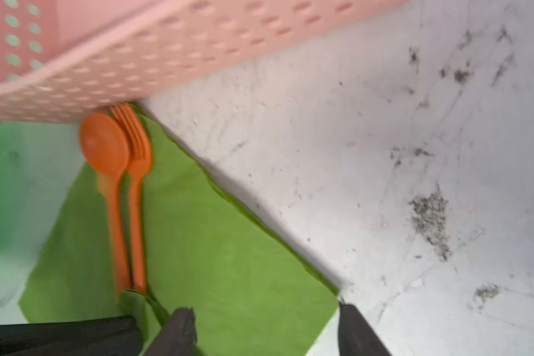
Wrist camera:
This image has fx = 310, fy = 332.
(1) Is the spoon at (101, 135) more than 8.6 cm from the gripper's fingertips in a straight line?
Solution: yes
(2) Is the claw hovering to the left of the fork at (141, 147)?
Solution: no
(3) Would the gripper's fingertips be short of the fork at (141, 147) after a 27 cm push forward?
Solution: no
